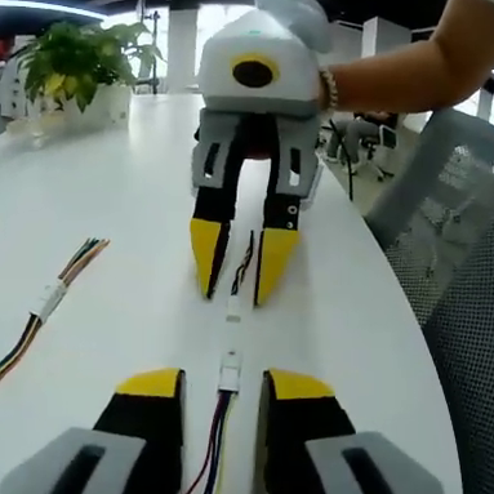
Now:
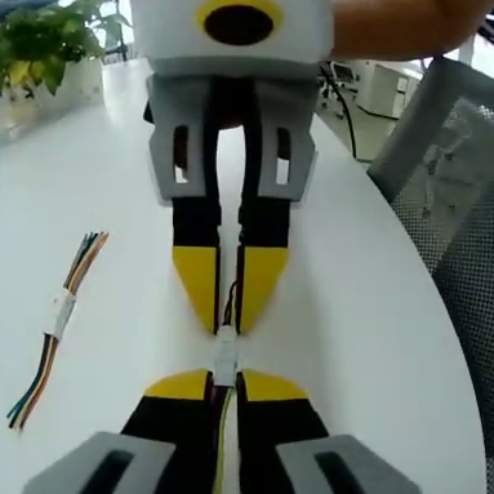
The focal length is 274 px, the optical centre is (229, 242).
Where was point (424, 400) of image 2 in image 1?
[396, 432]
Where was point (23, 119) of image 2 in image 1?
[50, 130]
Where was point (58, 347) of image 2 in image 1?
[41, 328]
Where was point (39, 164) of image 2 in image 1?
[58, 173]
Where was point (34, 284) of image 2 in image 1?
[33, 271]
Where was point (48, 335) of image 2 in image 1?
[33, 316]
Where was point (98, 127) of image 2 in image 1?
[120, 150]
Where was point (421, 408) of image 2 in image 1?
[391, 439]
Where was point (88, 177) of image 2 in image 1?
[101, 191]
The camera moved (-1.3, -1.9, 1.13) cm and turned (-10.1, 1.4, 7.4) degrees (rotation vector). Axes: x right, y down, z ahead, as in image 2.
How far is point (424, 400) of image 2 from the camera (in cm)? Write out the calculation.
Match in image 1: (396, 432)
Lens distortion: too large to triangulate
Depth ~ 10.5 cm
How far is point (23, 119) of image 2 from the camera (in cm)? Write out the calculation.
Match in image 1: (50, 130)
Lens distortion: too large to triangulate
Depth ~ 47.1 cm
